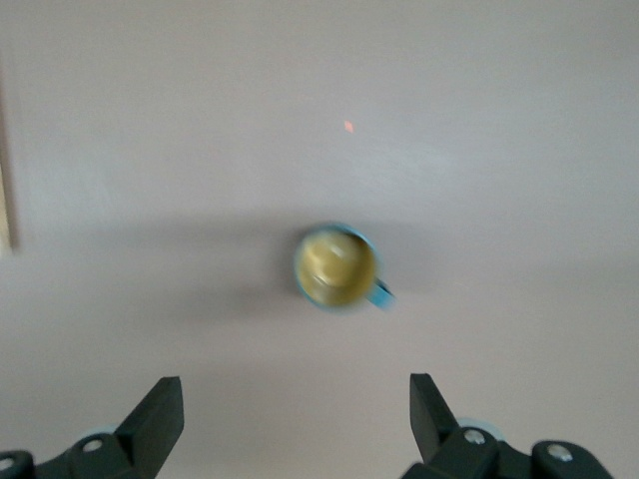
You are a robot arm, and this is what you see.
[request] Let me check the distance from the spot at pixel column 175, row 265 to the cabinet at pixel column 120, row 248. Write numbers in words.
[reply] Cabinet not visible.
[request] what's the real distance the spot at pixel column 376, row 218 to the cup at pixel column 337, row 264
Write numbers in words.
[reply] Seven centimetres.
